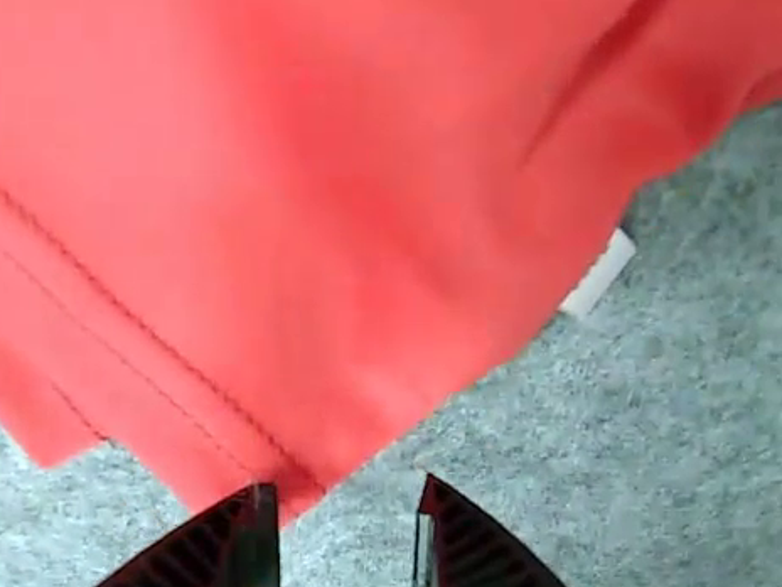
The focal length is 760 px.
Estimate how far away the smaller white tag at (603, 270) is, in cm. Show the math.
Actual size ≈ 1.5 cm
Opposite edges: (571, 314), (628, 237)
Size in the image = sqrt((628 - 571)^2 + (314 - 237)^2) = 96 px
Distance from the camera = focal length * actual size / size in the image = 760 * 1.5 / 96 = 11.9 cm
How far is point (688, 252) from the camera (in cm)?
12.7
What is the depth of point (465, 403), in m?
0.143
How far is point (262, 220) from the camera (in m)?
0.122
